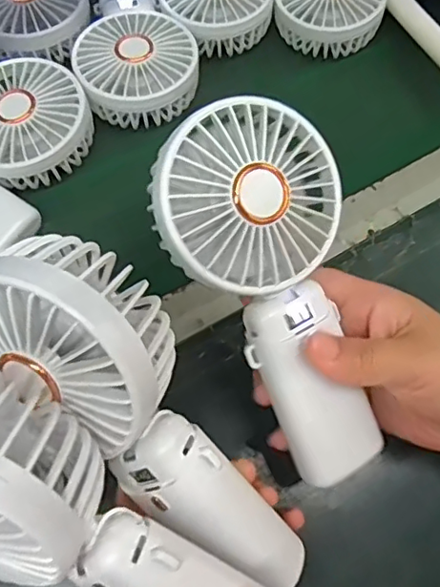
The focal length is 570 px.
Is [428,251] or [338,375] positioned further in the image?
[428,251]

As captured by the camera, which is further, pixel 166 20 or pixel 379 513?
pixel 166 20

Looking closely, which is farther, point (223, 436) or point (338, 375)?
point (223, 436)

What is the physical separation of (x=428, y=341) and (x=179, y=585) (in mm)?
142

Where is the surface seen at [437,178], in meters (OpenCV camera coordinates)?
(0.161, -0.085, 0.407)

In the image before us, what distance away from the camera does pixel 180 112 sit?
407mm

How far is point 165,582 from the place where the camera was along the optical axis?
22.0cm

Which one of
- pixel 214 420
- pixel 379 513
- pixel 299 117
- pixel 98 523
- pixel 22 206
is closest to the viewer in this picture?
pixel 98 523

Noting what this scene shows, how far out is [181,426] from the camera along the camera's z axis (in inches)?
9.59

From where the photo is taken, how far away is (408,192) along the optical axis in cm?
40.1

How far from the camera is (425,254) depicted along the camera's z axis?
377 millimetres

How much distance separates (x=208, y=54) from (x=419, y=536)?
1.156ft

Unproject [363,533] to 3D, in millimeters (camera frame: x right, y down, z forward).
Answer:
(80, 131, 331)

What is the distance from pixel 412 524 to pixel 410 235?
17.6 centimetres

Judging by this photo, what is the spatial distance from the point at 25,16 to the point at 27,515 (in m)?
0.345

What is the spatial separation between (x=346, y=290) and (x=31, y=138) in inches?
8.78

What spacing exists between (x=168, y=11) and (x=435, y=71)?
0.698ft

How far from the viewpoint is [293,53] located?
438 millimetres

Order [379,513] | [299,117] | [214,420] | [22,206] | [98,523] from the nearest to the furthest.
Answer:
[98,523]
[299,117]
[379,513]
[22,206]
[214,420]

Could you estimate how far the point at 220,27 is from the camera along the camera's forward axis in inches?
15.62

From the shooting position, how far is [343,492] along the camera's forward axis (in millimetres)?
335

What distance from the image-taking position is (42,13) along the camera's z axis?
1.292 ft

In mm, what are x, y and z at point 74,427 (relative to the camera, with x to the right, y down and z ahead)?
(-50, 46, 208)
